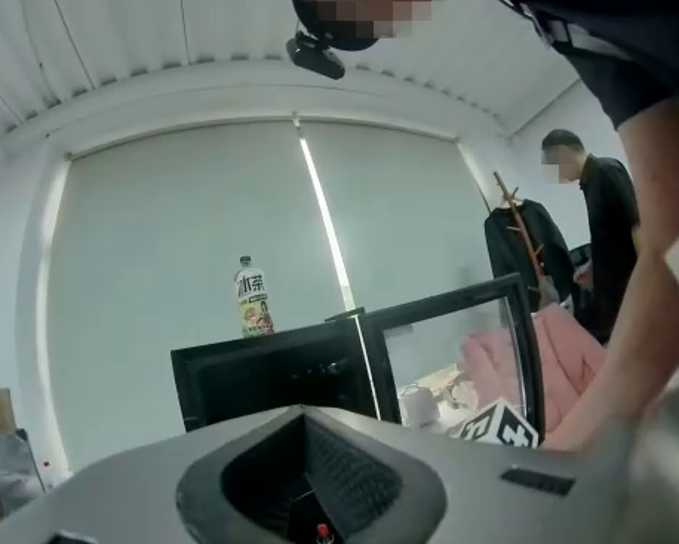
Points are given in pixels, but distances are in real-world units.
Report the point-to-point distance between the spot at 355,258 and the spot at 285,291. -> 0.53 meters.
How far off is the spot at 476,116 from whoever took this picture? -> 2.52 meters.
Compare the spot at 162,258 with the spot at 208,227: which one is closer to the camera? -> The spot at 162,258.
Does the camera see the spot at 285,291 from a shorter distance than the spot at 355,258? -> Yes.
Check which of the spot at 134,261 and the spot at 436,134 is farther from the camera. -> The spot at 436,134.
How distant is the spot at 208,227 from the spot at 476,116? -> 3.46 meters.
